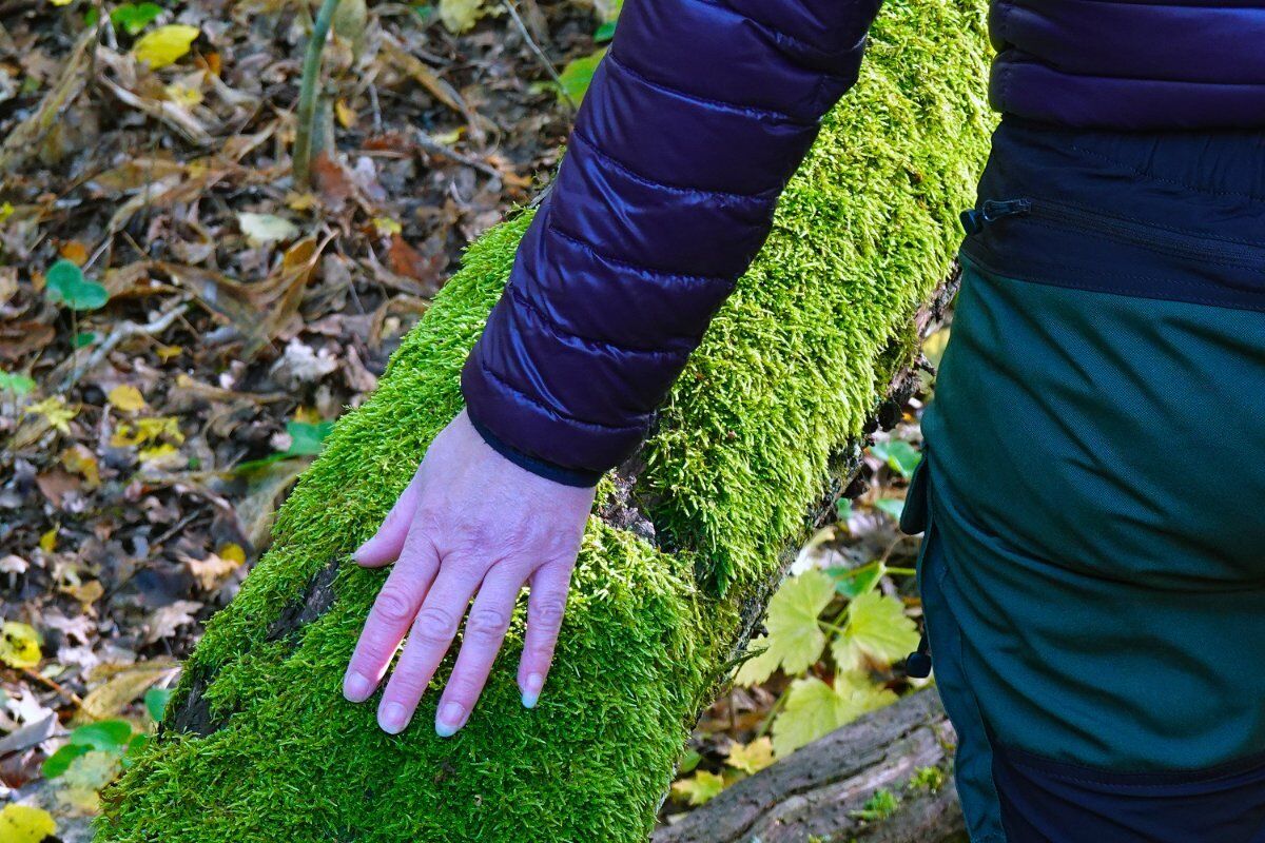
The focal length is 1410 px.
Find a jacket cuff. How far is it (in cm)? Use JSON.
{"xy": [536, 463], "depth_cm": 89.9}
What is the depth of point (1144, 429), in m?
0.81
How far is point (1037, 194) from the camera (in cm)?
83.9
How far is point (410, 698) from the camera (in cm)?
91.2
